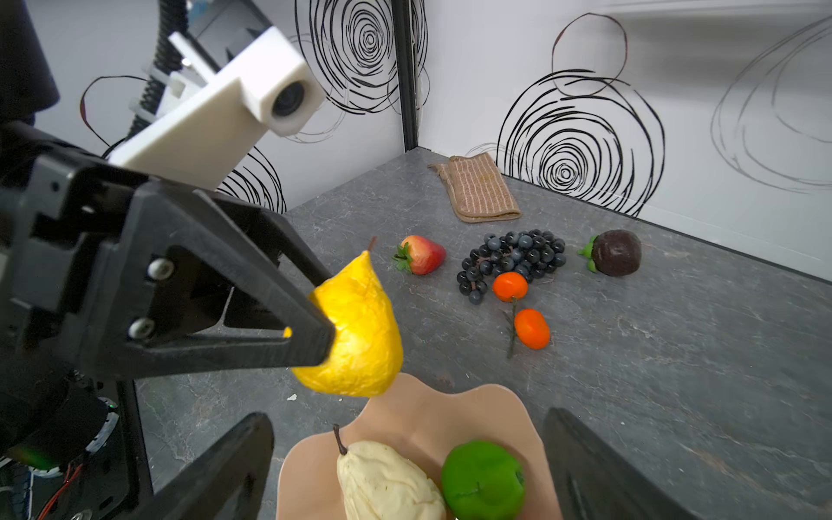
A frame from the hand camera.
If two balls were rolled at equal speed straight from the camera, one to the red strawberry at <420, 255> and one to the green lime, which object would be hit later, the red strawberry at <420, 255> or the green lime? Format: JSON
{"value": "the red strawberry"}
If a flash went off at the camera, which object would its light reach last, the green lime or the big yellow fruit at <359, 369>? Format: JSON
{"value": "the green lime"}
